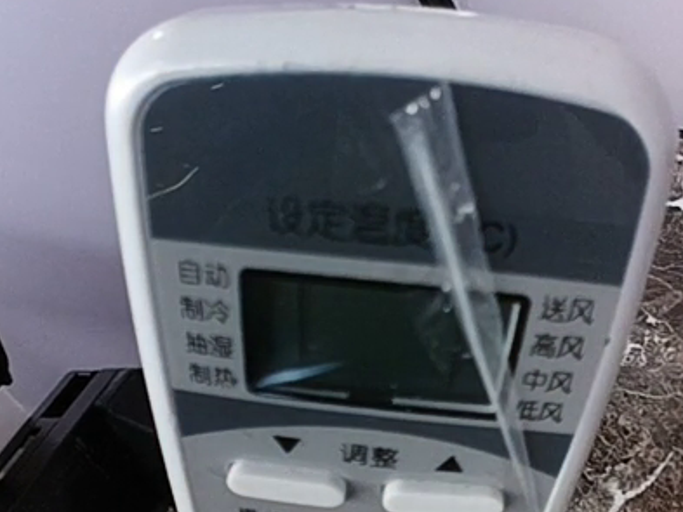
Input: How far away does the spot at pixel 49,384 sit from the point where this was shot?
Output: 65.3 centimeters
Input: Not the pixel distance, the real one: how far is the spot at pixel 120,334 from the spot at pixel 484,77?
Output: 69.7 centimeters
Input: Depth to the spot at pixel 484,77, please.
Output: 4.7 centimeters
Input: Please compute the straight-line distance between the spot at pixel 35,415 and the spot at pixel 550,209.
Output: 16.2 centimeters
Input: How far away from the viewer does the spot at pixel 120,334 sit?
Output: 67.8 centimeters
